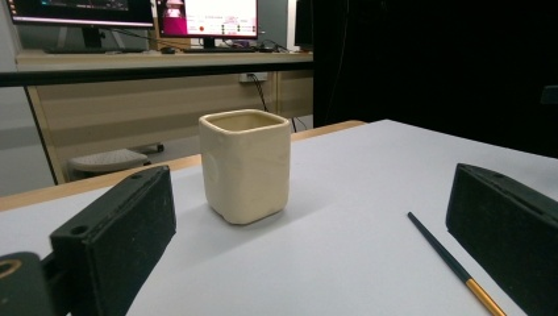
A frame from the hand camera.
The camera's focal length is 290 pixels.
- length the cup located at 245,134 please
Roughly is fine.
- About 134mm.
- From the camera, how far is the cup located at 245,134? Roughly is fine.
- Somewhere near 268mm.
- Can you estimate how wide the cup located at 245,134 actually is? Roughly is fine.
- Something like 94mm.
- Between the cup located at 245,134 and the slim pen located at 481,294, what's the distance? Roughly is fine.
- Close to 235mm.
